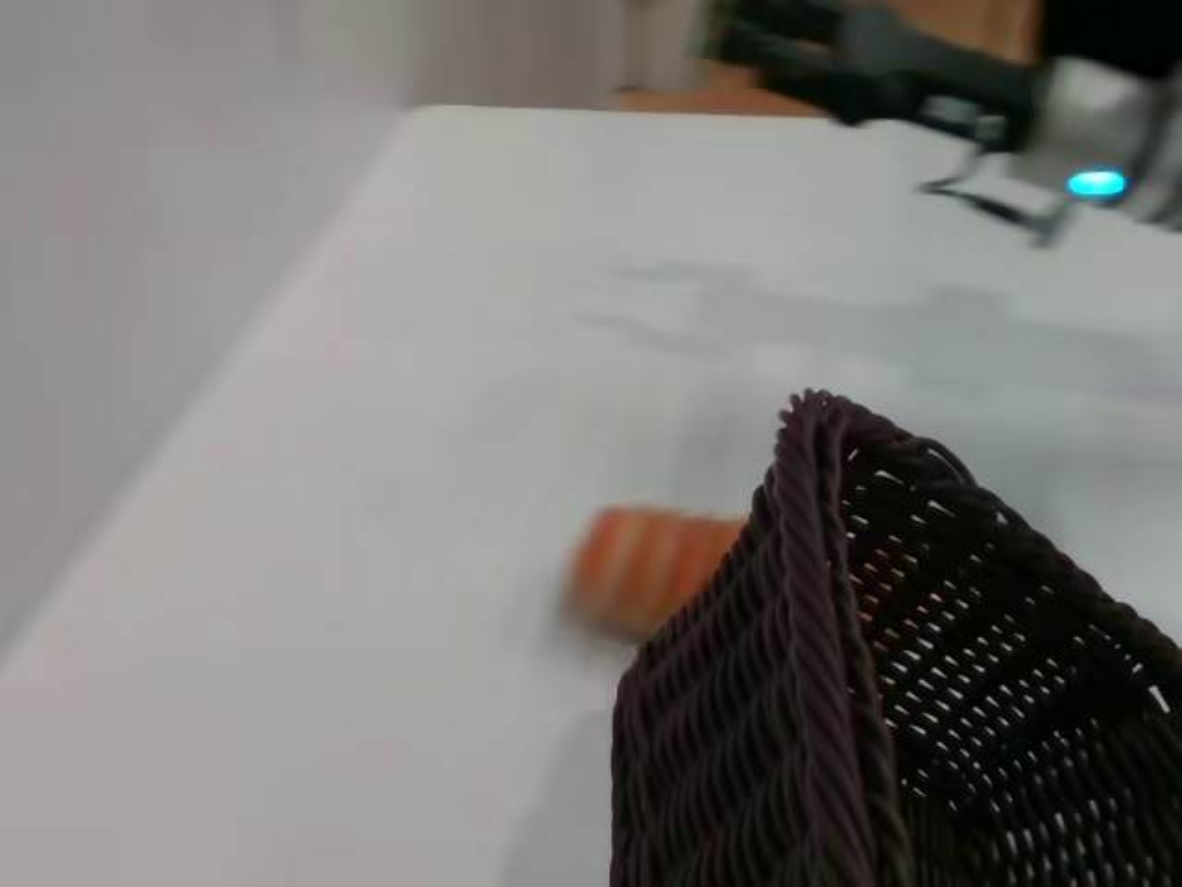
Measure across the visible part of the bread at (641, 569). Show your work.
Actual size ≈ 7.4 cm
Opposite edges: (606, 633), (674, 510)
Apparent size = √((674 − 606)² + (633 − 510)²) = 141 px
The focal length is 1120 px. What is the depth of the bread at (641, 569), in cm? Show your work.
Depth = focal length × actual size / apparent size = 1120 × 7.4 / 141 = 58.8 cm
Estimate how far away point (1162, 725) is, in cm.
45.3
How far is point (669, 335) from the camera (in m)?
0.77
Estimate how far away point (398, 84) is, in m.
1.03
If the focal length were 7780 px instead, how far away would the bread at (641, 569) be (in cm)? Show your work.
Depth = focal length × actual size / apparent size = 7780 × 7.4 / 141 = 408.3 cm
